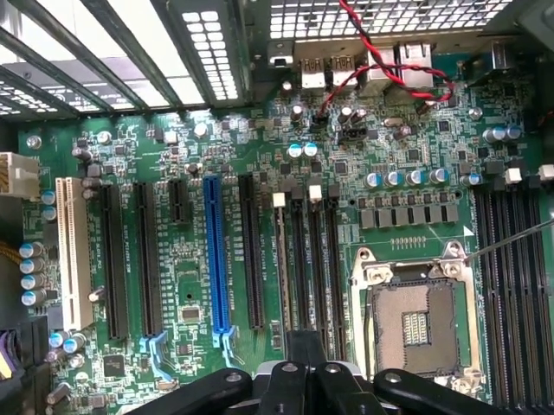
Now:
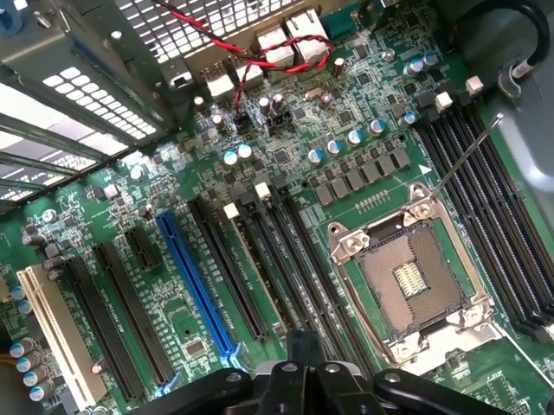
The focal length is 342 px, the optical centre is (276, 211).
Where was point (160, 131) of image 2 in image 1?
[239, 100]
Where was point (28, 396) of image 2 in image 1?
[20, 298]
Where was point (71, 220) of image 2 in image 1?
[122, 149]
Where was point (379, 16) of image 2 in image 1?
[483, 75]
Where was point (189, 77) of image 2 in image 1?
[290, 61]
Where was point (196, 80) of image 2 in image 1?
[291, 67]
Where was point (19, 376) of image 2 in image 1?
[18, 276]
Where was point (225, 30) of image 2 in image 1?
[343, 32]
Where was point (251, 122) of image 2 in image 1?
[326, 125]
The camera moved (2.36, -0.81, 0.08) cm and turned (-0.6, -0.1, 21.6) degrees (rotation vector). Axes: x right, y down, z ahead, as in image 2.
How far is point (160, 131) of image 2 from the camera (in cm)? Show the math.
Match in image 1: (239, 100)
Lens distortion: small
With the camera's turn undone = (239, 100) rotated by (0.6, 0.1, -21.6) degrees = (200, 118)
Parallax in x = 200 - 160 = 40 px
Pixels from centre = 200 - 276 = -76 px
Depth = (focal length * move right - pixels from centre * move ahead) / parallax = (342 * 2.36 - (-76) * 0.08) / 40 = (807.12 - (-6.08)) / 40 = 813.2 / 40 = 20.3 cm
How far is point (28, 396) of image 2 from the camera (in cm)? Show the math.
Match in image 1: (20, 298)
Lens distortion: small
With the camera's turn undone = (20, 298) rotated by (0.6, 0.1, -21.6) degrees = (71, 382)
Parallax in x = 71 - 28 = 43 px
Pixels from centre = 71 - 276 = -205 px
Depth = (focal length * move right - pixels from centre * move ahead) / parallax = (342 * 2.36 - (-205) * 0.08) / 43 = (807.12 - (-16.4)) / 43 = 823.52 / 43 = 19.2 cm
